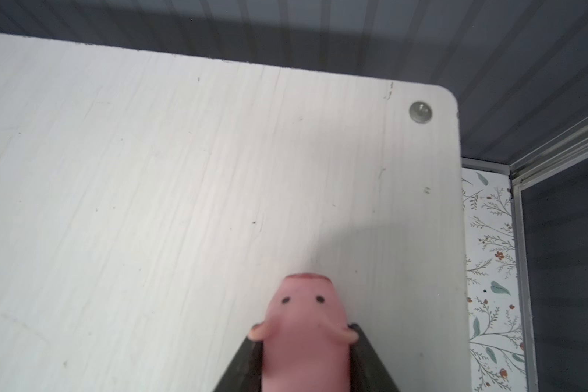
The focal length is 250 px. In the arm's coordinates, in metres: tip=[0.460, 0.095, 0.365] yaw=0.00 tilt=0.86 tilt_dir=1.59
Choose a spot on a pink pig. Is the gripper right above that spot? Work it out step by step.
Pink pig: at (305, 335)
Where the gripper would land: (303, 337)
Error right in the image ~ 0.001 m
Error up in the image ~ 0.003 m
Image right, in the arm's axes = (cos(yaw), sin(yaw)) = (cos(0.00), sin(0.00)) = (1.000, 0.000)
Image up, in the arm's axes = (-sin(yaw), cos(yaw)) = (0.000, 1.000)
Move = error right * image right + error up * image up = 0.001 * (1.000, 0.000) + 0.003 * (0.000, 1.000) = (0.001, 0.003) m
Target = tip + move = (0.460, 0.095) + (0.001, 0.003) = (0.461, 0.098) m
Length of the move = sqrt(0.001**2 + 0.003**2) = 0.003 m
Lined up (within 0.02 m)? 0.003 < 0.02, so yes
